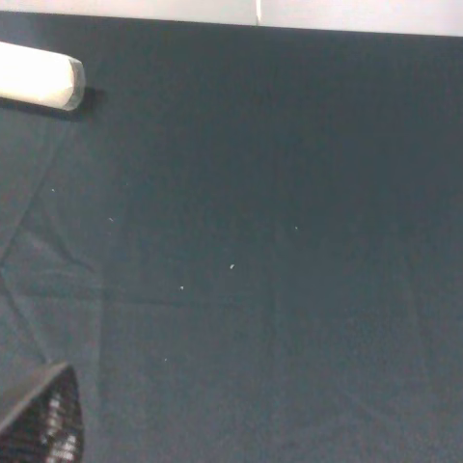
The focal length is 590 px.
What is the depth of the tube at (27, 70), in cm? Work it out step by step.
Actual size ≈ 5.0 cm
Opposite edges: (21, 102), (32, 48)
Apparent size = sqrt((32 - 21)^2 + (102 - 48)^2) = 55 px
Depth = focal length * actual size / apparent size = 590 * 5.0 / 55 = 53.6 cm
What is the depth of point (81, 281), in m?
0.43
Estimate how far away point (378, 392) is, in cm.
38.4
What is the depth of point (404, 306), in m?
0.42
